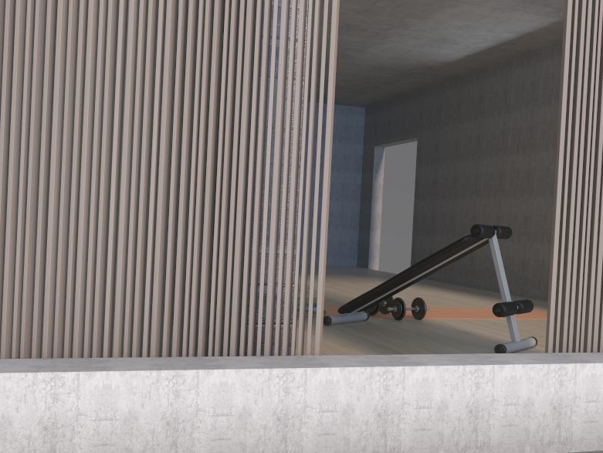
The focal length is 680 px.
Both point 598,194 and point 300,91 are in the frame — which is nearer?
point 300,91

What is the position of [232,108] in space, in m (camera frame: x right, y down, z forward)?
(-0.22, -0.38, 2.23)

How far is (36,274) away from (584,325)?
201 centimetres

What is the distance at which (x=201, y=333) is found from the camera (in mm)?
2179

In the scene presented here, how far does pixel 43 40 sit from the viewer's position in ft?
6.64

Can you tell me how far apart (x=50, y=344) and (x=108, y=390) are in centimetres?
29

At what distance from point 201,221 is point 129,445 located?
2.36 feet

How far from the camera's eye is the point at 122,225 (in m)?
2.08

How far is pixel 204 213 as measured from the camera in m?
2.18

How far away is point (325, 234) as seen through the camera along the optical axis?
2320 mm

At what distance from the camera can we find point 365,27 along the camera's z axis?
717cm

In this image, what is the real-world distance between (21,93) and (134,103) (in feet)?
1.09

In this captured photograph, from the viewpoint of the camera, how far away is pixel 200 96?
7.18 ft

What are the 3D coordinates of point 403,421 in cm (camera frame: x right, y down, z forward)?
(32, 62, 220)

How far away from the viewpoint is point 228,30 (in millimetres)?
2213

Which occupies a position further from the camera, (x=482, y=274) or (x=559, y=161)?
(x=482, y=274)

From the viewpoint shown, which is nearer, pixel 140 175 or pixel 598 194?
pixel 140 175

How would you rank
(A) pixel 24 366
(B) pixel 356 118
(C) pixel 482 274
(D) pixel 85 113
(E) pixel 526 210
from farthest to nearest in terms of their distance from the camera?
(B) pixel 356 118 > (C) pixel 482 274 > (E) pixel 526 210 > (D) pixel 85 113 > (A) pixel 24 366

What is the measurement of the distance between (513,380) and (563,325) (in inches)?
18.2

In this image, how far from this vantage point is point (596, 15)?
2673mm

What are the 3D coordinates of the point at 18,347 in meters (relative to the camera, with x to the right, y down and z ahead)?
(-0.84, 0.36, 2.01)

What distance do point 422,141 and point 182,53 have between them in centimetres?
823

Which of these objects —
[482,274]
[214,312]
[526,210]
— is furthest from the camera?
[482,274]
